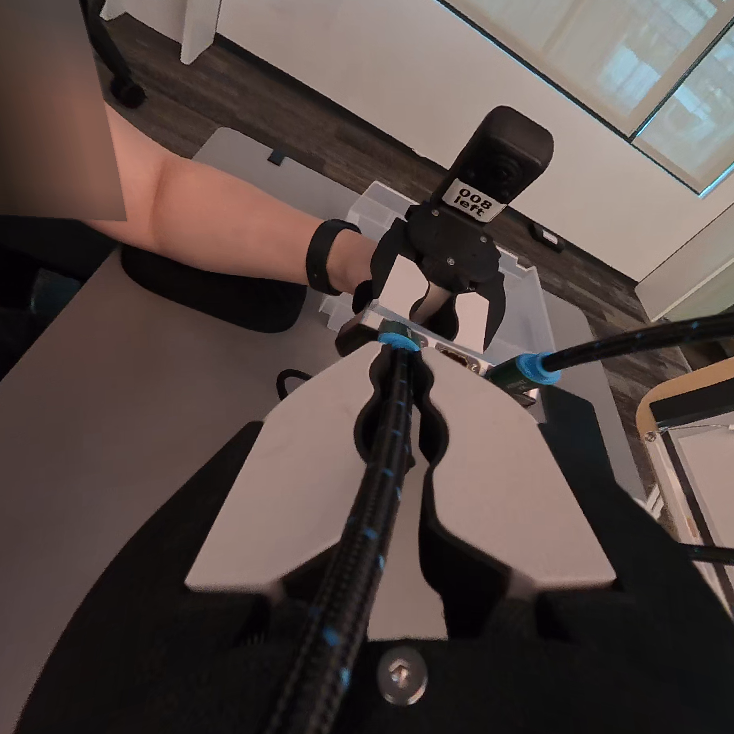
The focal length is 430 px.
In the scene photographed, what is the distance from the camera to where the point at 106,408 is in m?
0.376

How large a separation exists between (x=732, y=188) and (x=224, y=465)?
12.617ft

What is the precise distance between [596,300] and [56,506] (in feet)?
10.357

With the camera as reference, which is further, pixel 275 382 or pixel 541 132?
pixel 275 382

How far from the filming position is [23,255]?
0.548 meters

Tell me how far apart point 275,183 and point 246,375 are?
36.0 centimetres

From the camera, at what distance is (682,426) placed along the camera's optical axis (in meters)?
0.437

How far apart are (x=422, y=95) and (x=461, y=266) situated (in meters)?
2.774

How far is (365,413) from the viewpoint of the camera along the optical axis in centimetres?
9.9

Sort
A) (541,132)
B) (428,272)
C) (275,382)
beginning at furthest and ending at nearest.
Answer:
(275,382) > (428,272) > (541,132)

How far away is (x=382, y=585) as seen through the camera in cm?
37.7

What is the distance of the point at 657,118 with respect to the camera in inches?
100.31

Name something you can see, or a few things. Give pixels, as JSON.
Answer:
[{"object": "braided black-and-blue cable", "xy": [373, 501]}]

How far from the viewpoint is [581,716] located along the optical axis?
0.144 ft

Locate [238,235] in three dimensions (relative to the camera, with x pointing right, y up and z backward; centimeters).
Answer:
(-11.8, 12.3, -42.0)

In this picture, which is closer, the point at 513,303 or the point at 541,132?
the point at 541,132

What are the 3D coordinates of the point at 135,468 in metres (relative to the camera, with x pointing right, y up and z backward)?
(-0.180, -0.081, -0.358)

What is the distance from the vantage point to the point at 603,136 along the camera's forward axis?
2609mm
